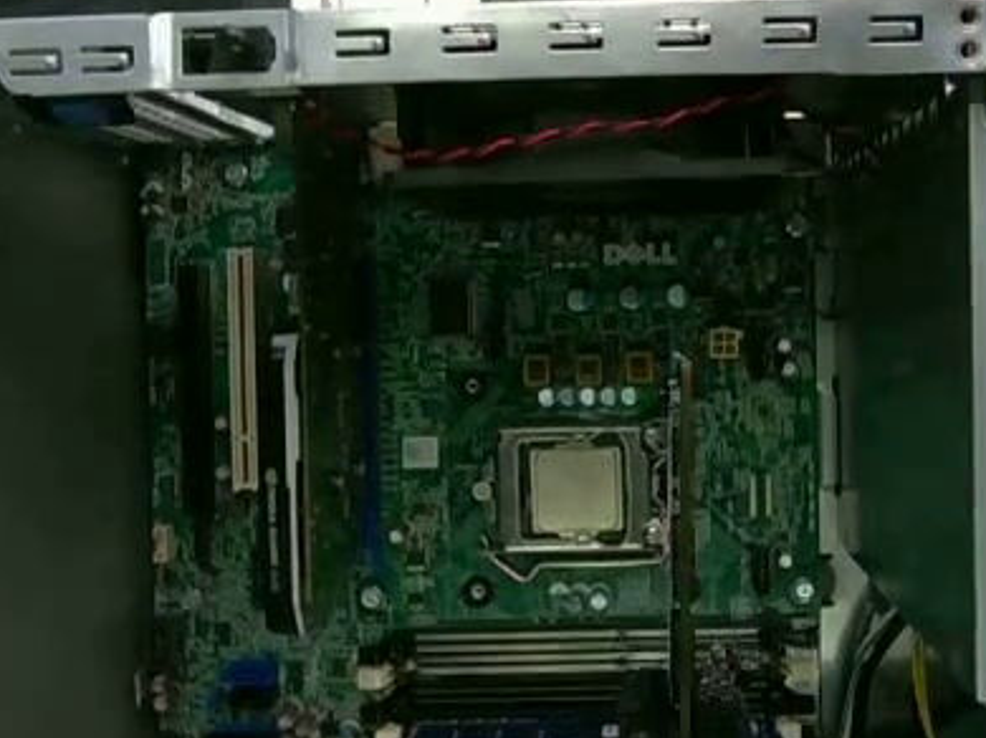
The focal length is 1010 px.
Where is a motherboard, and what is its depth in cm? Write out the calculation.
Pixel: (413, 393)
Endpoints: (151, 499), (816, 496)
Apparent span = √((816 − 151)² + (499 − 496)²) = 665 px
Physical span ≈ 24.1 cm
Distance from the camera = focal length × physical span ÷ apparent span = 1010 × 24.1 ÷ 665 = 36.6 cm
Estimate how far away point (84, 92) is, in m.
0.206
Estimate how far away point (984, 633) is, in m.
0.222
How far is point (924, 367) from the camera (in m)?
0.260
